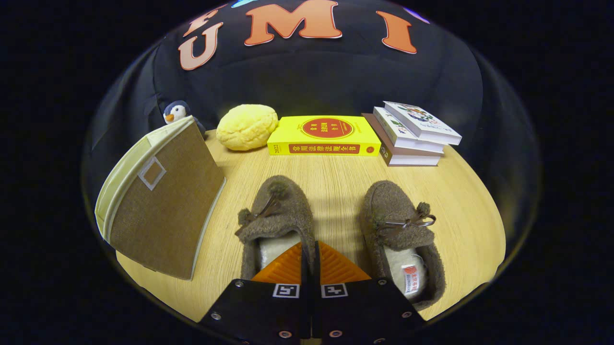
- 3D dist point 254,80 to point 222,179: 0.463 m
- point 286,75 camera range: 0.443 m
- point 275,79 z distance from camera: 0.456 m
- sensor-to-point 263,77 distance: 0.448 m
